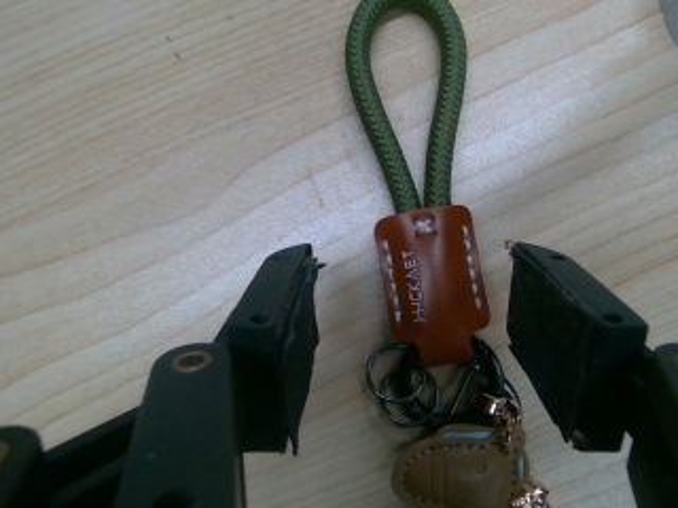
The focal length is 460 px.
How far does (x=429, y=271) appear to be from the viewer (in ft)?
0.377

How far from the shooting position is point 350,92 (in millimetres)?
129

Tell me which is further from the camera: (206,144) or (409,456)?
(206,144)

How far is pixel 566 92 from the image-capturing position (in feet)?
0.403

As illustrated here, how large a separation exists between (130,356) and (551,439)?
11.7 centimetres

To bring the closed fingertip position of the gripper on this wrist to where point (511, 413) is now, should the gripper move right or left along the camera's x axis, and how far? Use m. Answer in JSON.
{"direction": "right", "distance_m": 0.028}

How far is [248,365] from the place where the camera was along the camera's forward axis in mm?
72

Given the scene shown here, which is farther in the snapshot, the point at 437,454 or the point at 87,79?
the point at 87,79

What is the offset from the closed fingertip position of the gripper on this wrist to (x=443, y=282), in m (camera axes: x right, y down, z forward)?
(0.010, 0.000, 0.002)

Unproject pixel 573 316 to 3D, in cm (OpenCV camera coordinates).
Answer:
(3.8, 1.0, 7.1)

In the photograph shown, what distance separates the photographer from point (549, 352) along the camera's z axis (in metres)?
0.079

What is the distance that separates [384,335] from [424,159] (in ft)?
0.162

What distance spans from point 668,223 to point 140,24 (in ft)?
0.520

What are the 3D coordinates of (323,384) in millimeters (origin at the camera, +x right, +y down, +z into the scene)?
(-4, 36, 126)

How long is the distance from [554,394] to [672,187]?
79 millimetres

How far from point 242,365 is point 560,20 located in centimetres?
12.4

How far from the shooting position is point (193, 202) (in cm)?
13.2

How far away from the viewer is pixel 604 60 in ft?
0.401

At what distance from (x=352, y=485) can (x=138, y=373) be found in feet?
0.219

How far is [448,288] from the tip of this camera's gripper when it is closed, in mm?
12

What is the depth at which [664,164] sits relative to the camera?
0.391 feet

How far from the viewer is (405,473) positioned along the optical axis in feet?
0.365

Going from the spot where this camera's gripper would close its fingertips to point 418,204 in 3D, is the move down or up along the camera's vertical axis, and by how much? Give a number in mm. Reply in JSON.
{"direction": "up", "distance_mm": 21}

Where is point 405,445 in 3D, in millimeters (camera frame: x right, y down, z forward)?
(18, 52, 123)
